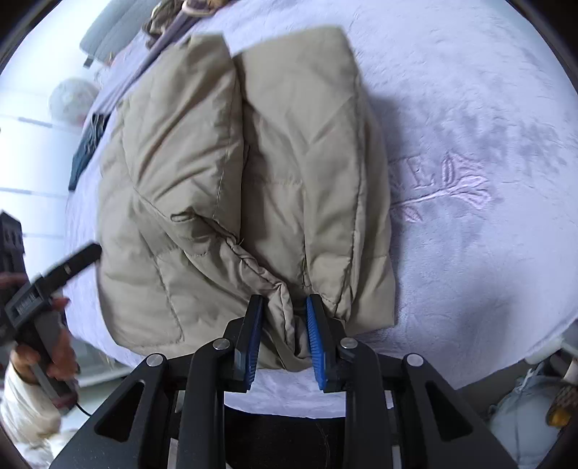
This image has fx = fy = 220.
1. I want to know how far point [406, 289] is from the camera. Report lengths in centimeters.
Point [406, 289] sits about 14.2 centimeters away.
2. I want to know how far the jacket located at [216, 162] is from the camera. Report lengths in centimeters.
The jacket located at [216, 162] sits about 11.4 centimeters away.
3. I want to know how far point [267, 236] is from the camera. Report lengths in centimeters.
Point [267, 236] sits about 12.8 centimeters away.
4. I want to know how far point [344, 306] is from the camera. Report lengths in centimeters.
Point [344, 306] sits about 11.1 centimeters away.
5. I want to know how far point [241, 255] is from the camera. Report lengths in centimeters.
Point [241, 255] sits about 12.2 centimeters away.
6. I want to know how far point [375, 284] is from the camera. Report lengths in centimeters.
Point [375, 284] sits about 12.1 centimeters away.
